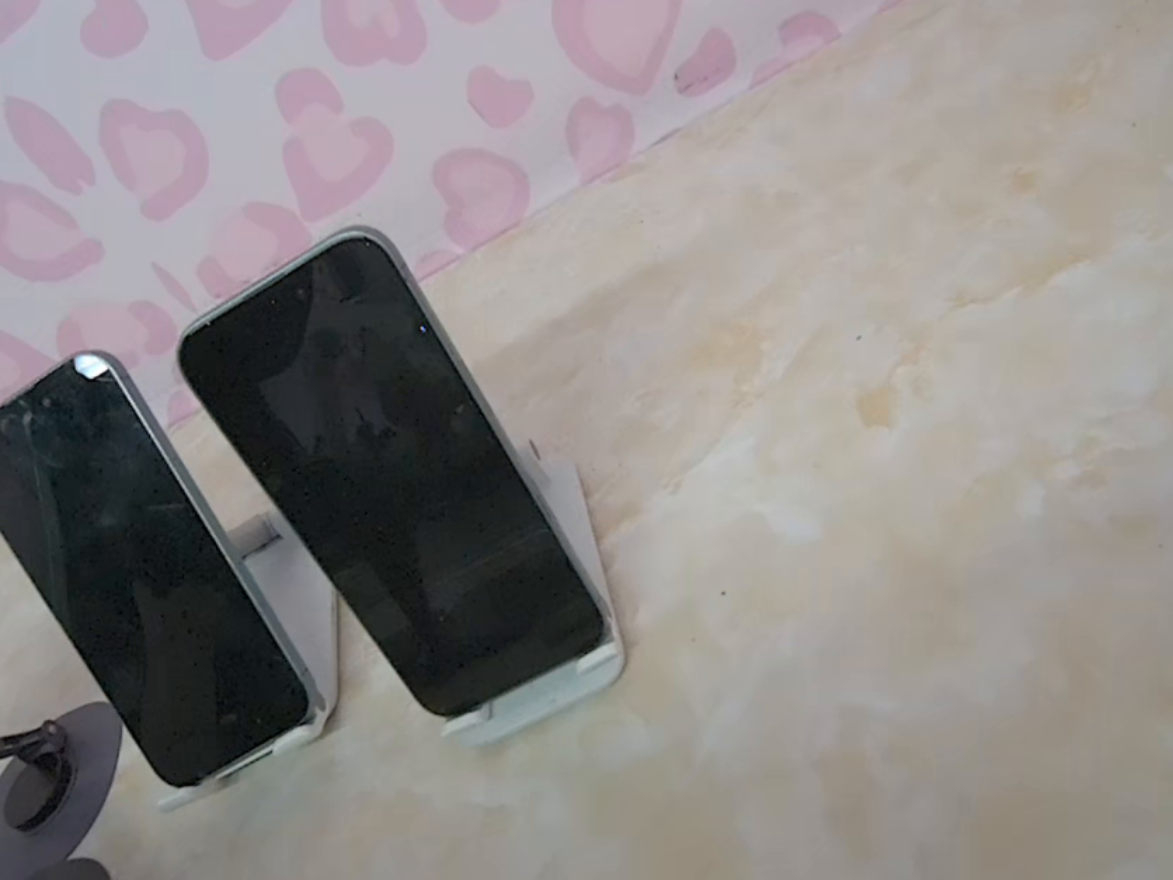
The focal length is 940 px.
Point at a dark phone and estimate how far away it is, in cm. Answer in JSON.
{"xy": [326, 375], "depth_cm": 27.1}
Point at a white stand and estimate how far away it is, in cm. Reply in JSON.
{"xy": [540, 696], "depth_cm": 31.7}
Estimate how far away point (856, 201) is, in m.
0.412
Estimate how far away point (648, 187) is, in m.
0.500
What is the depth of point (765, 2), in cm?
51.9
